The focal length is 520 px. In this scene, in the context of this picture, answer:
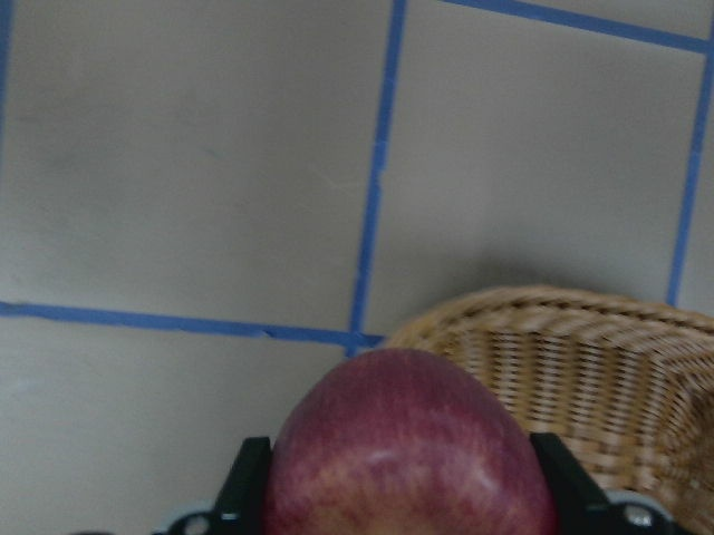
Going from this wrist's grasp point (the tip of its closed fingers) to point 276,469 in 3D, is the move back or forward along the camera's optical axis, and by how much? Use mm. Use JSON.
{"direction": "back", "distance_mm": 21}

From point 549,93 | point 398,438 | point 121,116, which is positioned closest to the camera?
point 398,438

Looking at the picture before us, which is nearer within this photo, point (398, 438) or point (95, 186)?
point (398, 438)

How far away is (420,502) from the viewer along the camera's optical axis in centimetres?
13.0

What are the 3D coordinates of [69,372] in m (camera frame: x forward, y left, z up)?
(0.333, 0.186, -0.067)

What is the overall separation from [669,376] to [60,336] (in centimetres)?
42.0

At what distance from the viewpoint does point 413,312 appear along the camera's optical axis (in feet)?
1.18

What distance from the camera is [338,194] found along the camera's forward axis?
13.54 inches

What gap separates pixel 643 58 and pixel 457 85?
13.8cm

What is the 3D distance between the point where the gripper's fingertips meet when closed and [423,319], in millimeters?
132

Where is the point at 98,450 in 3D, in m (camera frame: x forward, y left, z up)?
(0.342, 0.172, -0.120)

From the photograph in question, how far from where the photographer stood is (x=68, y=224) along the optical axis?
0.32m

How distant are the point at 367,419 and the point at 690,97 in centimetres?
37.2

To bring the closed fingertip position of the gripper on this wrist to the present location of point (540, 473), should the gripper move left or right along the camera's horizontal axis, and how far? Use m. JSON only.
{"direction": "right", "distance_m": 0.037}

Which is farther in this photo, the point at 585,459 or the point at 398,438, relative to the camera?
the point at 585,459

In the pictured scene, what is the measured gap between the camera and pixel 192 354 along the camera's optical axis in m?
0.34

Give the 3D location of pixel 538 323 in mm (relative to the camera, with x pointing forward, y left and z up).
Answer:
(338, -117, -36)

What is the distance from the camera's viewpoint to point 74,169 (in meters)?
0.32

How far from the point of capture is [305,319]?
350mm

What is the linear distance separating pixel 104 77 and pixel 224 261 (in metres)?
0.13

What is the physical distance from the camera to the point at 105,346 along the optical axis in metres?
0.33

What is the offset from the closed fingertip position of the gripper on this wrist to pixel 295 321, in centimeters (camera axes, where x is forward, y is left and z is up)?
(18.9, 5.5, 2.2)

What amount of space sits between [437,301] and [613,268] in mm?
134

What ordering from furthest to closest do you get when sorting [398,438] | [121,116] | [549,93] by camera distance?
1. [549,93]
2. [121,116]
3. [398,438]

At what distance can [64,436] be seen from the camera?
13.27 inches

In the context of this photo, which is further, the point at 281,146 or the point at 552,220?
the point at 552,220

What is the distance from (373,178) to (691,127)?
9.37 inches
